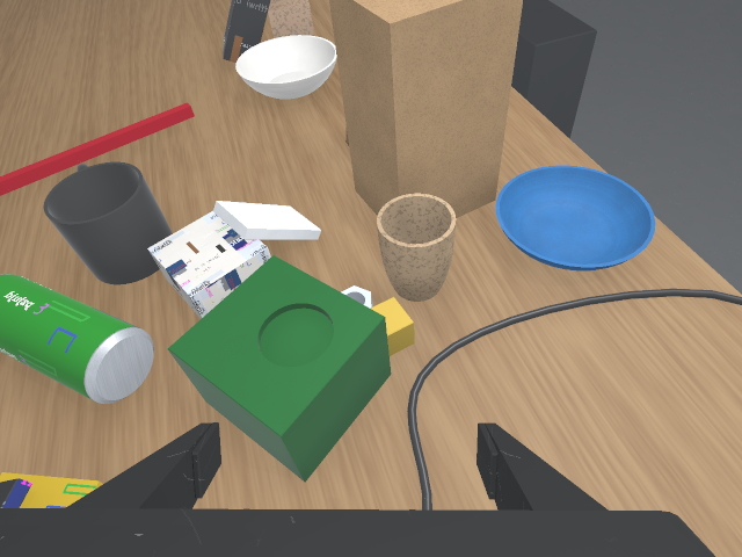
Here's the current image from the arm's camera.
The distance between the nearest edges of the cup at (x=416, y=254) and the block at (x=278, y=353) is 0.051 metres.
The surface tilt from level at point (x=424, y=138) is 90 deg.
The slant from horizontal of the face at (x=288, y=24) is 90 deg.
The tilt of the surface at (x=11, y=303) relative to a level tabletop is 3 deg.
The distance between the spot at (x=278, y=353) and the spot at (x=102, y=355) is 0.117 metres.
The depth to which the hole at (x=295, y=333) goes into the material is 0.005 metres.
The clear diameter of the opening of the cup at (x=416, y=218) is 0.048 metres.
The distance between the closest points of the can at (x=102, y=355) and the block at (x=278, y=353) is 0.049 metres.
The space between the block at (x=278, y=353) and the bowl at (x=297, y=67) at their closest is 0.292 metres.
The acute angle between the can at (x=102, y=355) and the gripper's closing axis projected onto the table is 26 deg.
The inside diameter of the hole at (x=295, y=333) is 0.044 metres.
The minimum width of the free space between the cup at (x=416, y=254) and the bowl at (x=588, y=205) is 0.047 metres.
